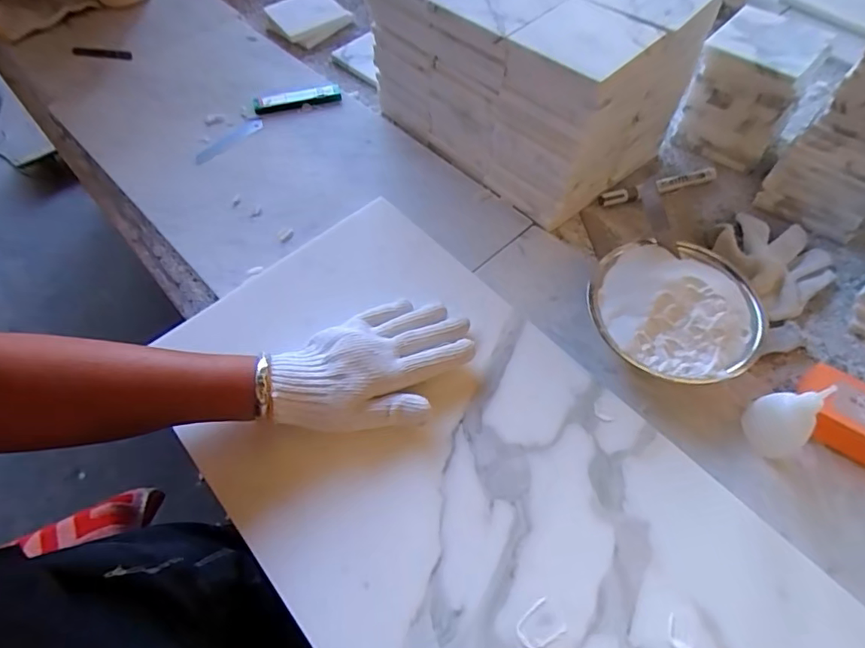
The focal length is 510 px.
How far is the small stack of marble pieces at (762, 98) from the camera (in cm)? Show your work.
Opposite edges: (785, 16), (702, 156)
Real size ≈ 18.9 cm
Size in the image = √((785 - 702)² + (156 - 16)²) = 163 px
Depth = focal length · real size / size in the image = 510 · 18.9 / 163 = 59.1 cm
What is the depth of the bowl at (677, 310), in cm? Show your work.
Opposite edges: (588, 310), (765, 311)
Real size ≈ 16.1 cm
Size in the image = √((765 - 588)² + (311 - 310)²) = 177 px
Depth = focal length · real size / size in the image = 510 · 16.1 / 177 = 46.4 cm
